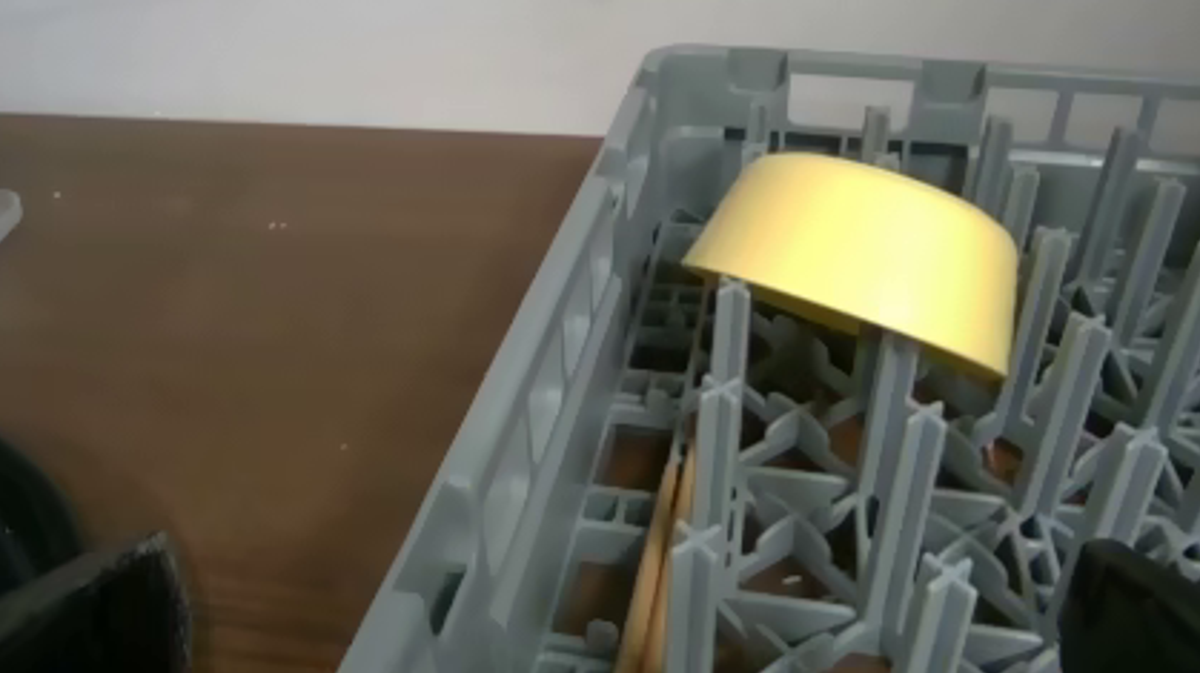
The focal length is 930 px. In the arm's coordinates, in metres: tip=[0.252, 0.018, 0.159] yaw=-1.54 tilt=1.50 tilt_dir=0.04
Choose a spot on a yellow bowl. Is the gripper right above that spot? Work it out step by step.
Yellow bowl: at (852, 241)
Going straight down, the gripper lands: below the picture
Error right in the picture ≈ 0.070 m
Error up in the picture ≈ 0.183 m
Picture right, in the arm's axes = (cos(yaw), sin(yaw)) = (cos(-1.54), sin(-1.54)) = (0.031, -1.000)
Picture up, in the arm's axes = (-sin(yaw), cos(yaw)) = (1.000, 0.031)
Move = error right × picture right + error up × picture up = 0.070 × (0.031, -1.000) + 0.183 × (1.000, 0.031) = (0.185, -0.064) m
New position = tip + move = (0.252, 0.018) + (0.185, -0.064) = (0.437, -0.046) m
Distance to move = √(0.185² + (-0.064)²) = 0.196 m
Lined up (within 0.02 m)? 0.196 ≥ 0.02, so no
